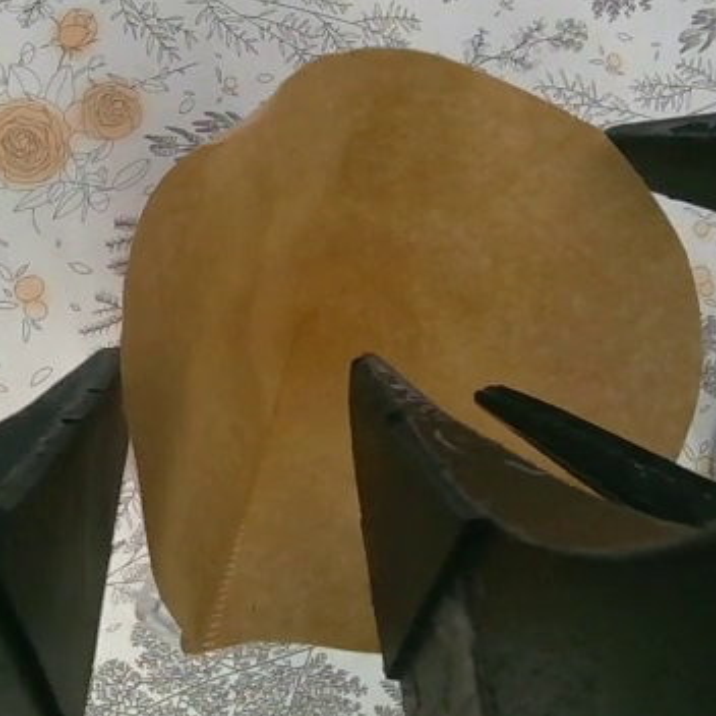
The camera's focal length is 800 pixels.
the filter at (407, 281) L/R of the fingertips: right
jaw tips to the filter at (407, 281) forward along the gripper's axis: 2.6 cm
